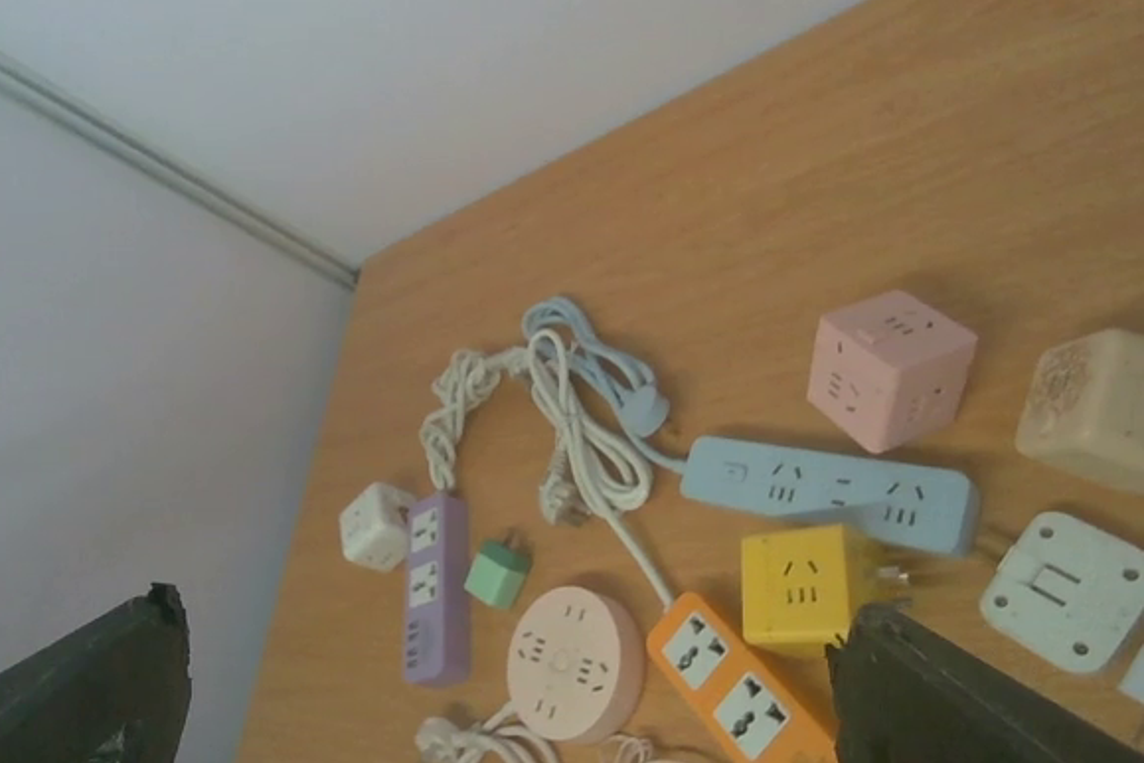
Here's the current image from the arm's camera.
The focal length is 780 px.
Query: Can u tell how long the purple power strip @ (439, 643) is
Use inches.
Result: 6.3 inches
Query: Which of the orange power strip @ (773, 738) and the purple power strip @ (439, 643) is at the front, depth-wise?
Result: the orange power strip
